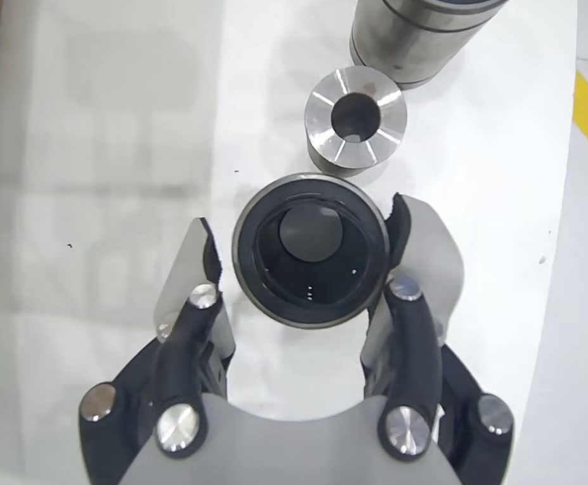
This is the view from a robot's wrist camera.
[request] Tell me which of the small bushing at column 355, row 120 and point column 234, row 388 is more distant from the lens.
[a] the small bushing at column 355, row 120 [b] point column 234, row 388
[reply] b
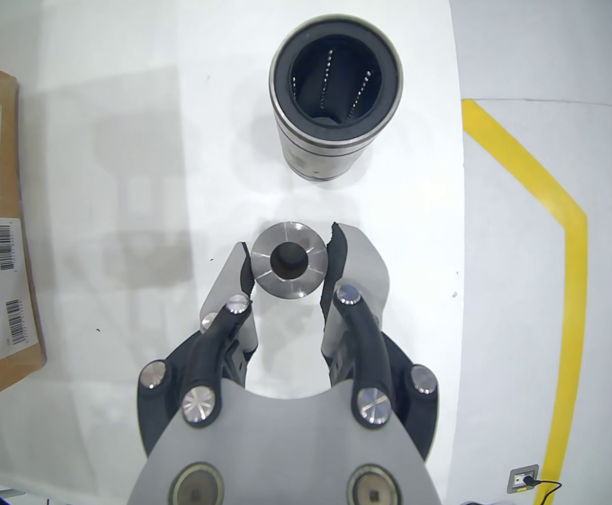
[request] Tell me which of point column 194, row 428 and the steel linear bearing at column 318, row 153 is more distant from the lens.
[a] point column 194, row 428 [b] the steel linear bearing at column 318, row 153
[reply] b
